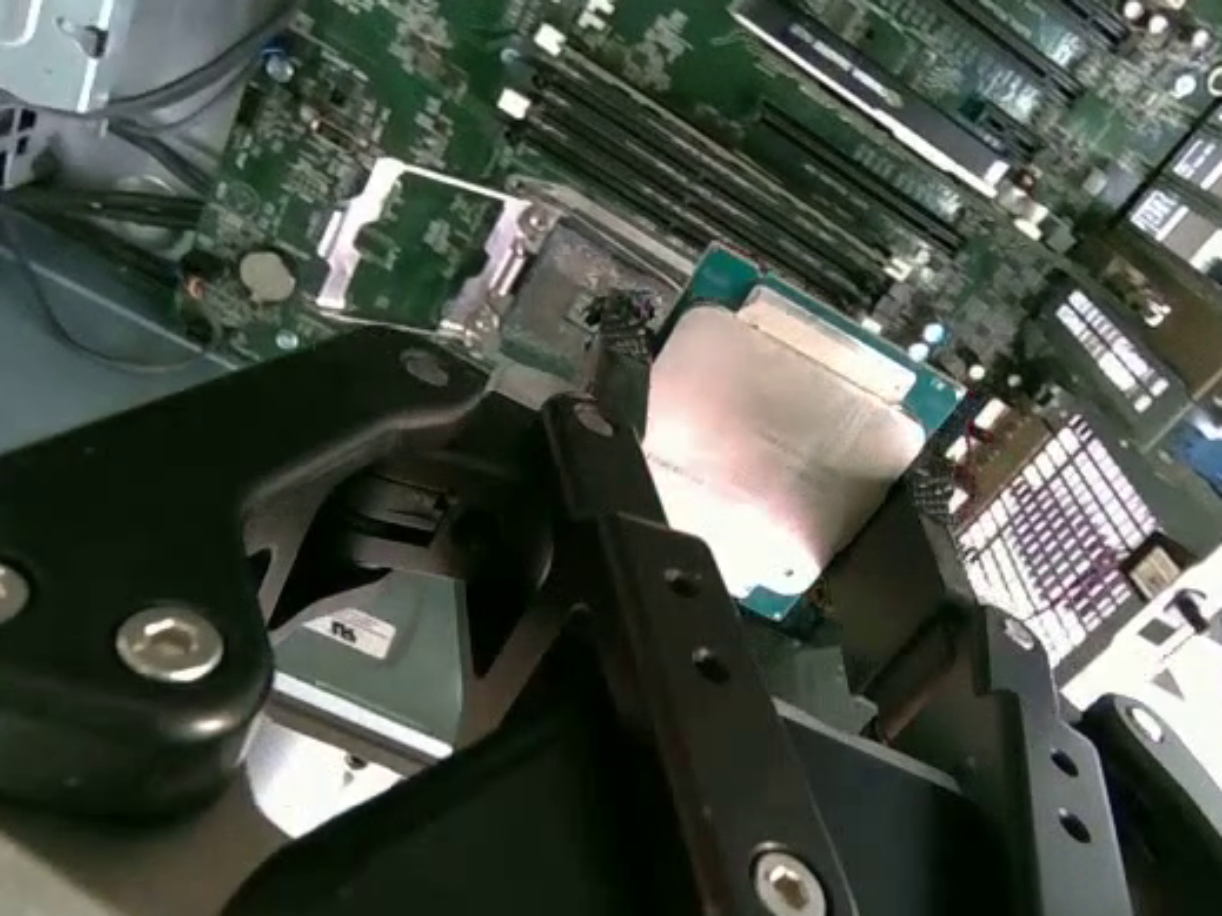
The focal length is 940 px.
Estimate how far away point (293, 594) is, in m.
0.097
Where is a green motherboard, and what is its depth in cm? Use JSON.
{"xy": [898, 121], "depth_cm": 25.5}
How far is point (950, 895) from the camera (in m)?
0.077
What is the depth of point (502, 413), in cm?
11.4
